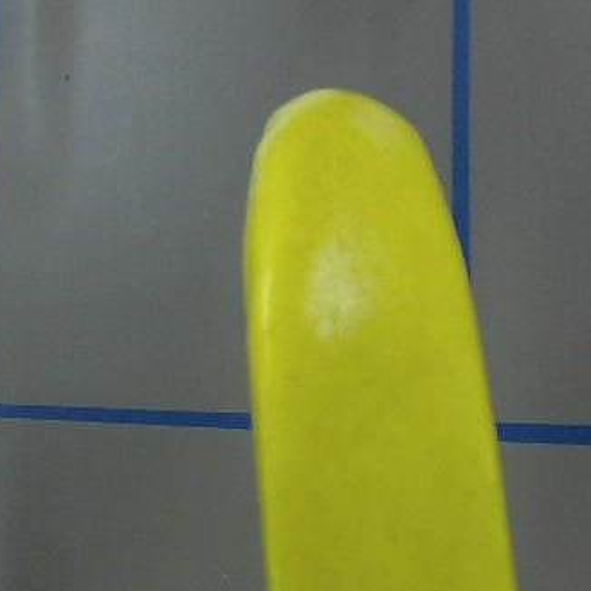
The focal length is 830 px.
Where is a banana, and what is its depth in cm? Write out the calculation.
Pixel: (375, 442)
Edge pixels: (255, 448), (493, 426)
Size in pixels = sqrt((493 - 255)^2 + (448 - 426)^2) = 239 px
Actual size: about 3.5 cm
Distance from the camera = focal length * actual size / size in pixels = 830 * 3.5 / 239 = 12.2 cm
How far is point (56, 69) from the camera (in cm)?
62.4
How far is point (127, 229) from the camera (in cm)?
57.5
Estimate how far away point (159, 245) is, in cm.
56.0
